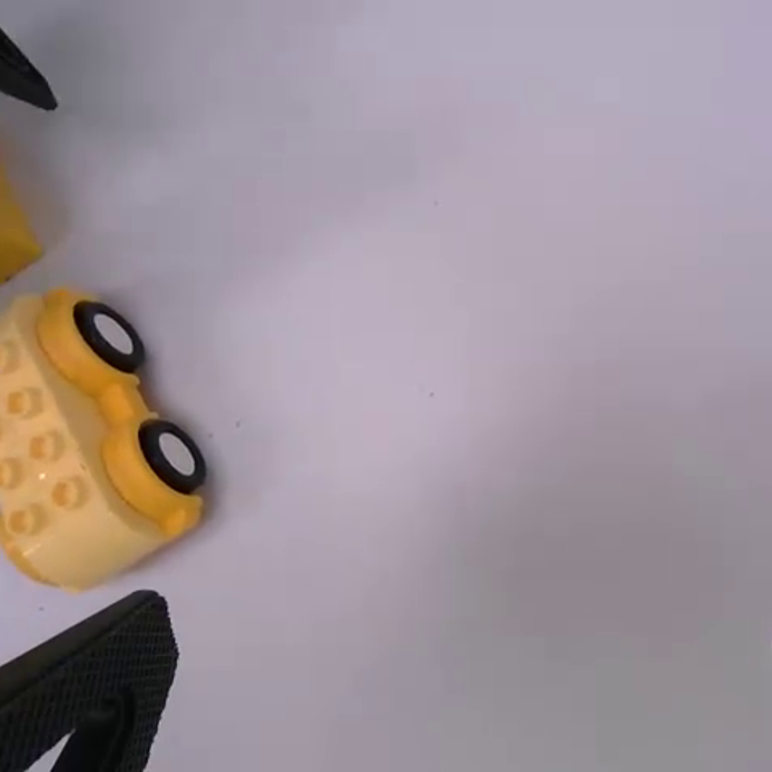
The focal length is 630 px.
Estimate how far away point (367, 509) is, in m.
0.22
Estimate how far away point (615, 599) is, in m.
0.20
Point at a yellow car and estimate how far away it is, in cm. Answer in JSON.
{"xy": [92, 478], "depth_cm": 18.8}
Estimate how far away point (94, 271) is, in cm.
23.4
